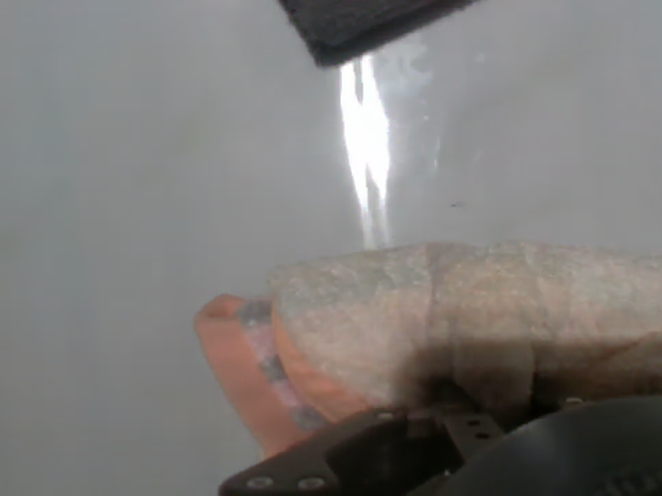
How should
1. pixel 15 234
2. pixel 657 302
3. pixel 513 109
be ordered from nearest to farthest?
pixel 657 302 < pixel 513 109 < pixel 15 234

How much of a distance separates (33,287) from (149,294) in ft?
0.16

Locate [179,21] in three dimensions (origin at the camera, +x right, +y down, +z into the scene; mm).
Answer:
(-64, -97, 275)

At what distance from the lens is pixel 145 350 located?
0.894ft

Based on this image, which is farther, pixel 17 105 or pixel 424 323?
pixel 17 105

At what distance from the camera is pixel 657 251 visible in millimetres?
252

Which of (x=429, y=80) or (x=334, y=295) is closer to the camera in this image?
(x=334, y=295)

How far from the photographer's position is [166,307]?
0.27 metres

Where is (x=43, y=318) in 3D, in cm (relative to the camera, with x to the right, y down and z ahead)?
(-12.2, 3.0, 27.8)

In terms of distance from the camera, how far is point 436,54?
264 mm

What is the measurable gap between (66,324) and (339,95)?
0.15 metres

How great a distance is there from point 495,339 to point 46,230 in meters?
0.21

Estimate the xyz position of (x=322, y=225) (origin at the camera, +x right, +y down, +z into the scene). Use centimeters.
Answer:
(-0.4, -1.0, 26.7)

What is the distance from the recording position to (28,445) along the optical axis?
0.28m

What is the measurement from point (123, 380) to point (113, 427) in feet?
0.07

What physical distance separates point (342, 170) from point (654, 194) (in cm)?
13.2

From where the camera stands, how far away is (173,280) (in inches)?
10.72

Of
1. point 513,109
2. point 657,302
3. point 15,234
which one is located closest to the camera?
point 657,302

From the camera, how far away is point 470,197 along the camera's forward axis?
26.1 centimetres

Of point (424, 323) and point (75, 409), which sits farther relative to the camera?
point (75, 409)

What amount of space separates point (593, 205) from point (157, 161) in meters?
0.19

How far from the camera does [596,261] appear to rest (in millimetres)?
156

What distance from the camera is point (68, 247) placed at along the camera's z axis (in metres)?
0.28
